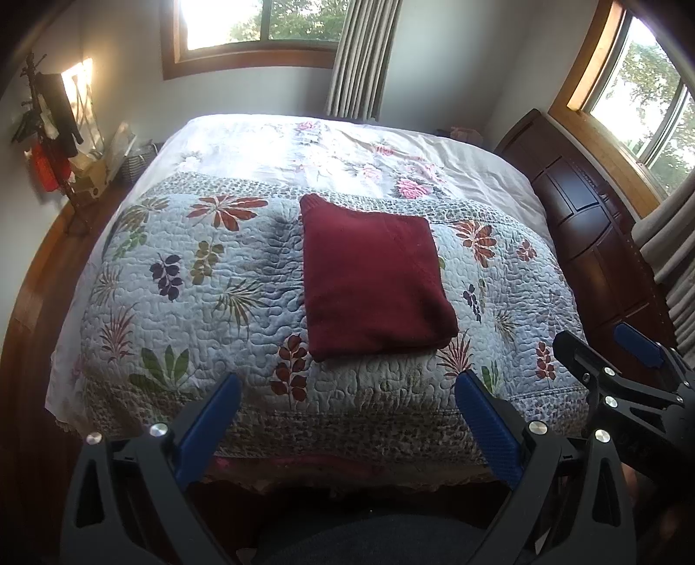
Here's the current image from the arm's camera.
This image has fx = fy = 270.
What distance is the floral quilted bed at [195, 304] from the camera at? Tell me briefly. Somewhere near 0.399 m.
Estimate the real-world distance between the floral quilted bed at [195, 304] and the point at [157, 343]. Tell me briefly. Best guess: 0.098 m.
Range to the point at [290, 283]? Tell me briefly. About 0.424 m from the camera.
